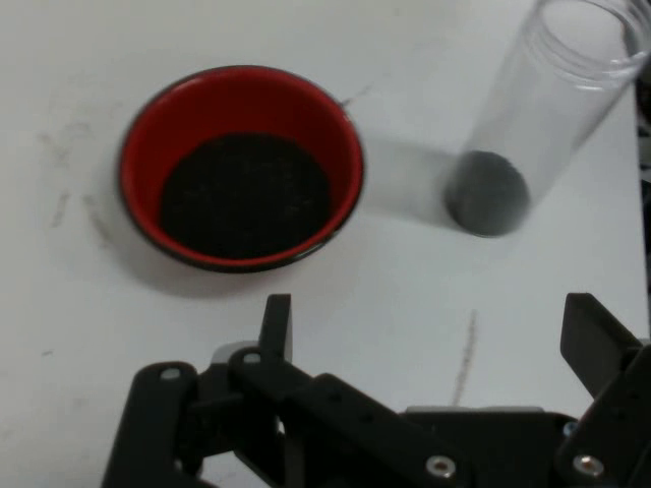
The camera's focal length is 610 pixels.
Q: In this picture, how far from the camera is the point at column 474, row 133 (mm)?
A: around 389 mm
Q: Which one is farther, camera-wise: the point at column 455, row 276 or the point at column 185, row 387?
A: the point at column 455, row 276
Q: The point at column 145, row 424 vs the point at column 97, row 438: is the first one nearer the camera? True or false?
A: true
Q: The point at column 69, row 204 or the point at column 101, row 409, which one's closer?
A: the point at column 101, row 409
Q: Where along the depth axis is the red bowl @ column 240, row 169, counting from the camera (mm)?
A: around 419 mm
